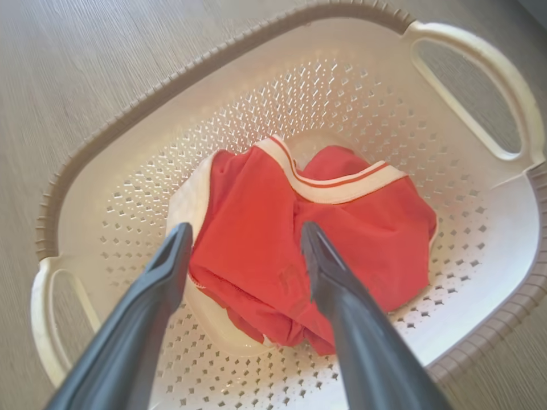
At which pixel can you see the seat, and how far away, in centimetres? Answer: Not found.
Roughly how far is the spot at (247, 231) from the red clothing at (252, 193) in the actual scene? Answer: 3.1 cm.
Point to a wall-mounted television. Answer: Can't see any wall-mounted television.
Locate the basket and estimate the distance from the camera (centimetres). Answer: (348, 97), 23.8 cm
